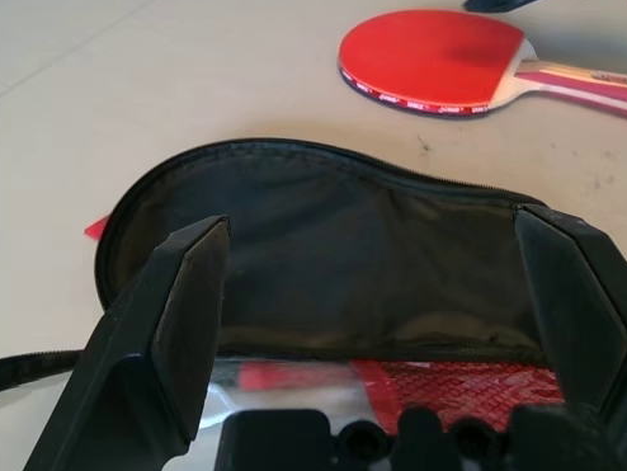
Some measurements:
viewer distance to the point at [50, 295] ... 282 millimeters
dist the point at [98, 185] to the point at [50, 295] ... 87 millimeters
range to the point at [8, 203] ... 330 millimeters
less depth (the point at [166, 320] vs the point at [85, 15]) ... The point at [166, 320]
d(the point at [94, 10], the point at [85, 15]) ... 12 millimeters
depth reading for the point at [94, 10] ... 513 millimeters
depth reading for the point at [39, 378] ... 252 millimeters
